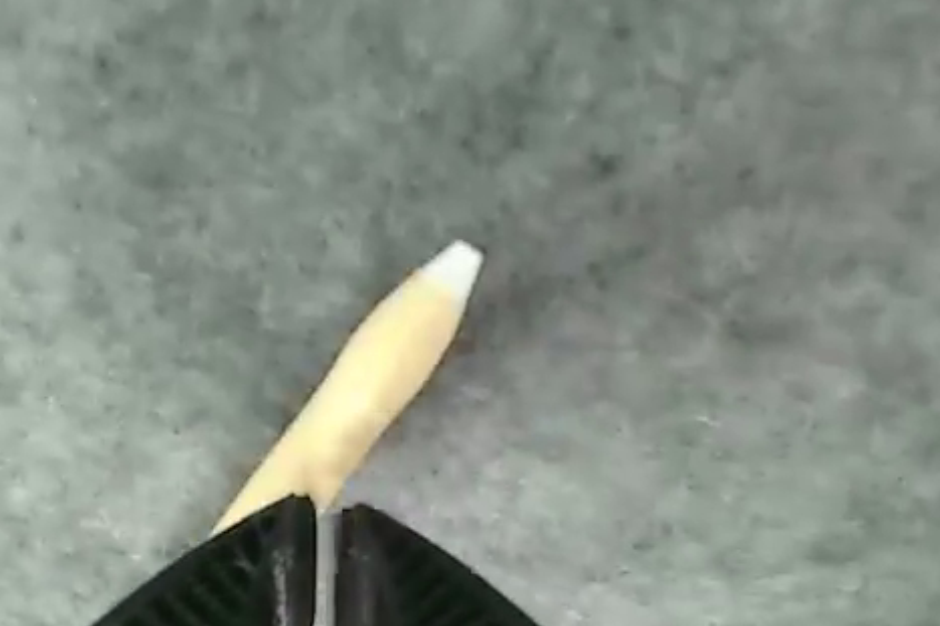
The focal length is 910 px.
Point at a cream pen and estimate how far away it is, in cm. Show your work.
Location: (377, 369)
Endpoints: (291, 494), (470, 245)
Span in pixels = sqrt((470 - 291)**2 + (494 - 245)**2) = 307 px
Real span ~ 4.4 cm
Depth = focal length * real span / span in pixels = 910 * 4.4 / 307 = 13.0 cm
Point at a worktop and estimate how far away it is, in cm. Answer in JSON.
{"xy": [739, 200], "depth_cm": 11.7}
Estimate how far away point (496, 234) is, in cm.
12.0
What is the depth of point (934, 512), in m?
0.136
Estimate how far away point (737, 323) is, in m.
0.124
